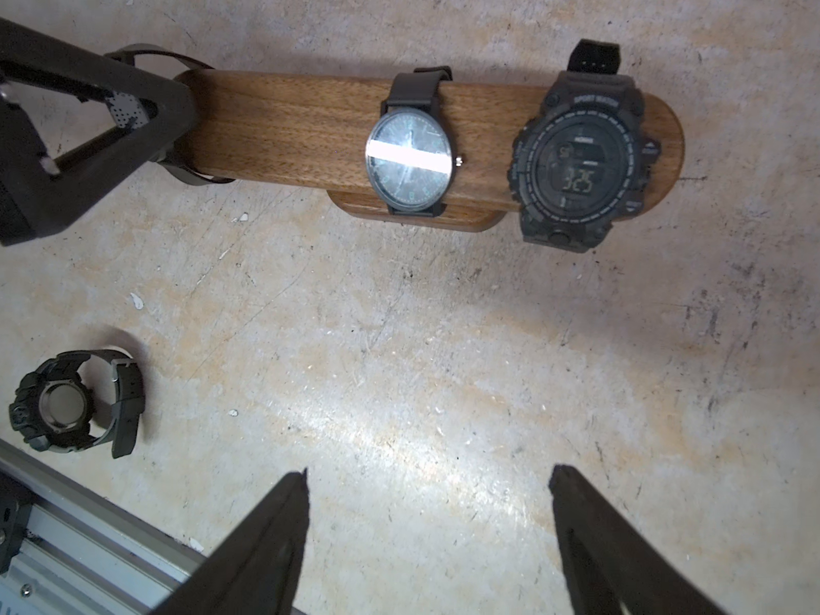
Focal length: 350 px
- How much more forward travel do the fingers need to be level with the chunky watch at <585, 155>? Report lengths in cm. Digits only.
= 7.8
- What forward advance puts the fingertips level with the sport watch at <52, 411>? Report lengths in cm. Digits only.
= 13.1
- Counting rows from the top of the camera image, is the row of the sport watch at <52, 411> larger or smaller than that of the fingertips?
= smaller
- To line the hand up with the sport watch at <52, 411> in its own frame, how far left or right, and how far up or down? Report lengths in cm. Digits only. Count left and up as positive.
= 28.2, -9.5
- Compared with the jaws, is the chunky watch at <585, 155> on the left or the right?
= right
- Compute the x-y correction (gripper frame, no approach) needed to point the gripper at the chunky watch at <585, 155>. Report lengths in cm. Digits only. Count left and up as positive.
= -5.9, 7.6
